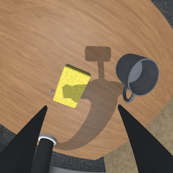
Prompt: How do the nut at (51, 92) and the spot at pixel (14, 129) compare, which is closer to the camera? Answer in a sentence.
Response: It's the nut at (51, 92).

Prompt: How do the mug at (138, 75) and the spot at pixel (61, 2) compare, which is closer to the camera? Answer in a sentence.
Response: It's the spot at pixel (61, 2).

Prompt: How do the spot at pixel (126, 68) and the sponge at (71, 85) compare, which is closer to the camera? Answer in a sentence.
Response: It's the spot at pixel (126, 68).

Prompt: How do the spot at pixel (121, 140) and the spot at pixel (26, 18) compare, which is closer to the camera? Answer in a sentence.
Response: It's the spot at pixel (26, 18).

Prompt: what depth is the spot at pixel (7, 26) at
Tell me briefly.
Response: About 160 mm.

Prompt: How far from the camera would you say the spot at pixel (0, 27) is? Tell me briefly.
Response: Somewhere near 155 mm.

